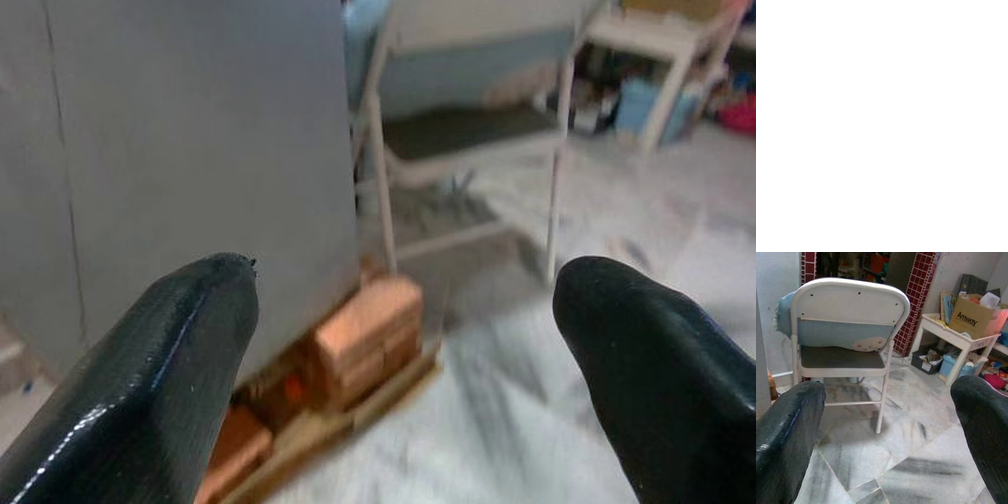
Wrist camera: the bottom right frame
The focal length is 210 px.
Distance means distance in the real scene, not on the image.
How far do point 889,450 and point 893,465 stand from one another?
8.5 centimetres

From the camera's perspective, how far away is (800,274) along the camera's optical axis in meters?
1.00

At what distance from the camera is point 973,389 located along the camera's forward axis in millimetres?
86

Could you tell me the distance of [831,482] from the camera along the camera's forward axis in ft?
2.90

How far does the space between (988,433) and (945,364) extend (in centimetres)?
170.6

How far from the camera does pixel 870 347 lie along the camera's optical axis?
992mm

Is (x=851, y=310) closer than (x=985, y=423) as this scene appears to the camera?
No

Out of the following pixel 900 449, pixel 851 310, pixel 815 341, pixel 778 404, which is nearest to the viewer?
pixel 778 404

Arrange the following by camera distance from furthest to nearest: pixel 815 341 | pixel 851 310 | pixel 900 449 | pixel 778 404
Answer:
1. pixel 900 449
2. pixel 815 341
3. pixel 851 310
4. pixel 778 404

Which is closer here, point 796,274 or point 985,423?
point 985,423

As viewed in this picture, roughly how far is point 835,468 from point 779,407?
97.2cm

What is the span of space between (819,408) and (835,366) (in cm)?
80.5

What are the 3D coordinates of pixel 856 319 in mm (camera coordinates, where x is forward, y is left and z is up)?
(801, 97, 220)

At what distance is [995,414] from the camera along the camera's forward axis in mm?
71

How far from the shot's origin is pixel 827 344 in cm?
92.9

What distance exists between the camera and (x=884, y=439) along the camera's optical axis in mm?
1124

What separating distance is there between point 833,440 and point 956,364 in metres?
1.04

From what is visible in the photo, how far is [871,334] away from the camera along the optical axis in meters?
0.91

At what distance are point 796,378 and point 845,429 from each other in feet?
1.33

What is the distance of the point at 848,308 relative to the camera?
0.74 m

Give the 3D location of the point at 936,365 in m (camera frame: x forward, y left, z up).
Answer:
(1.735, -0.438, 0.100)

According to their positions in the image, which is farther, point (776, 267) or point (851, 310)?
point (776, 267)

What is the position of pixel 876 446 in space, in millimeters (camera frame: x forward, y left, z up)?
(1079, 29, -344)
